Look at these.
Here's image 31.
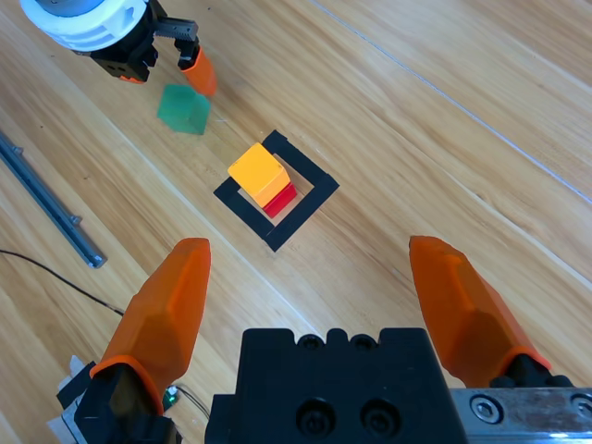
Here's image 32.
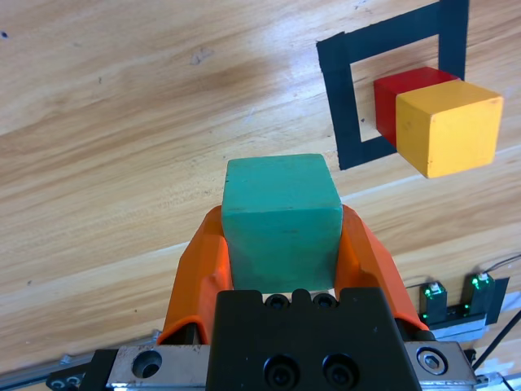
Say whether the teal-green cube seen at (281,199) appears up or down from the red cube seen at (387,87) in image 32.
down
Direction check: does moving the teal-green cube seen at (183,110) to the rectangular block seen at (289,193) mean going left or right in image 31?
right
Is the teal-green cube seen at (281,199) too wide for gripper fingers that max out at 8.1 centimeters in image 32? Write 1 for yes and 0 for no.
0
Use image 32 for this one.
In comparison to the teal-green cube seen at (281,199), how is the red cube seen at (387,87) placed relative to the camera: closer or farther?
farther
